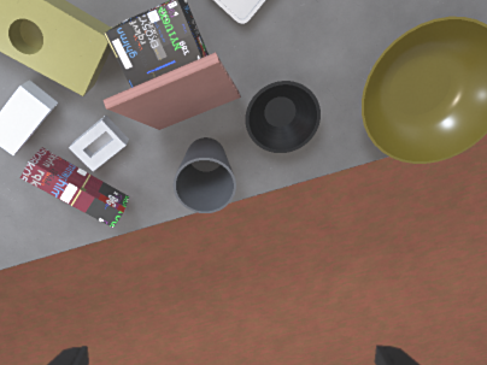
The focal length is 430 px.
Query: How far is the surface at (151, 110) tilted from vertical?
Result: about 29 degrees
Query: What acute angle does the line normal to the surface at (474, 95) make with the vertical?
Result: about 44 degrees
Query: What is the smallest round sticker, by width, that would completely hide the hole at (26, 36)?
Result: about 3.7 cm
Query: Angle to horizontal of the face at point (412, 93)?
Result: about 0 degrees
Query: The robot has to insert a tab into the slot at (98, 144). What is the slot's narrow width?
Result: about 1.5 cm
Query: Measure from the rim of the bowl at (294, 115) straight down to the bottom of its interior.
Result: about 2.6 cm
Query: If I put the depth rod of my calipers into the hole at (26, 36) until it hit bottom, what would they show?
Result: about 3.1 cm
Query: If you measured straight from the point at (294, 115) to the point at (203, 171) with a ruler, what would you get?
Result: about 14.6 cm
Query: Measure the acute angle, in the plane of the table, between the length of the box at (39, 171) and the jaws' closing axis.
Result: about 36 degrees
